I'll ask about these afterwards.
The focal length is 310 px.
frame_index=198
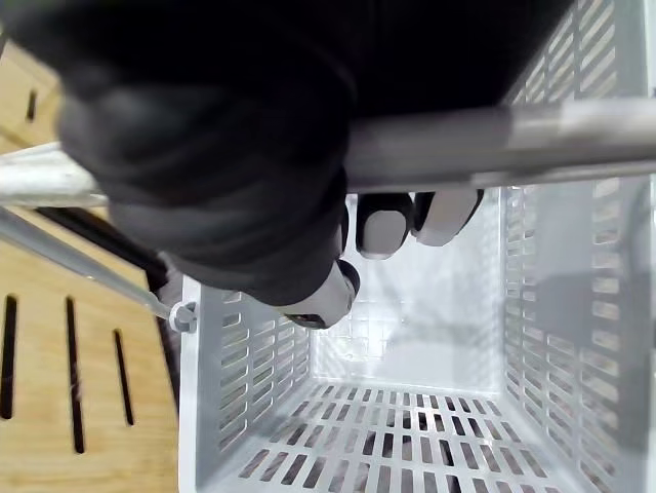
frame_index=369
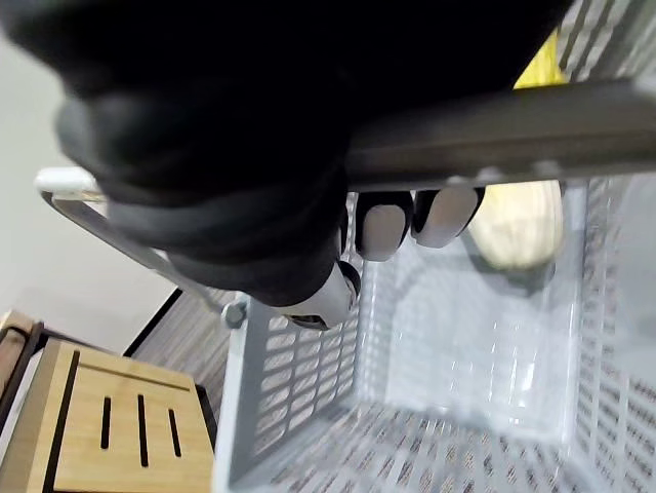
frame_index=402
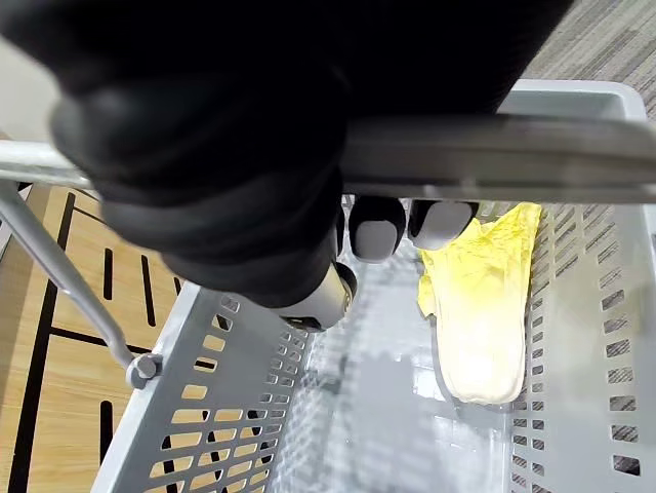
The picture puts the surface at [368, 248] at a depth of 4.2 inches.
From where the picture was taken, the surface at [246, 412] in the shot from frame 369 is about 7.5 inches away.
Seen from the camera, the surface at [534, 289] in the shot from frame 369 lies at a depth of 10.8 inches.
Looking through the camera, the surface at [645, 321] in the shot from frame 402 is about 5.8 inches away.
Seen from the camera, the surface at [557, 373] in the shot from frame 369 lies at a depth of 10.0 inches.
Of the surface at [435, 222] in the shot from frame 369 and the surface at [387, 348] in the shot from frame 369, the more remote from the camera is the surface at [387, 348] in the shot from frame 369.
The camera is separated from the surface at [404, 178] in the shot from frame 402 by 2.6 inches.
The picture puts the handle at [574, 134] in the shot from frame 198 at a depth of 2.2 inches.
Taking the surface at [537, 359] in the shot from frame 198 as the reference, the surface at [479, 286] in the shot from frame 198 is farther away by 3.5 inches.
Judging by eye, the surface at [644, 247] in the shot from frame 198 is 5.4 inches from the camera.
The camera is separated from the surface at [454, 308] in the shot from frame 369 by 11.9 inches.
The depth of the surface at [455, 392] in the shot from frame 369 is 11.5 inches.
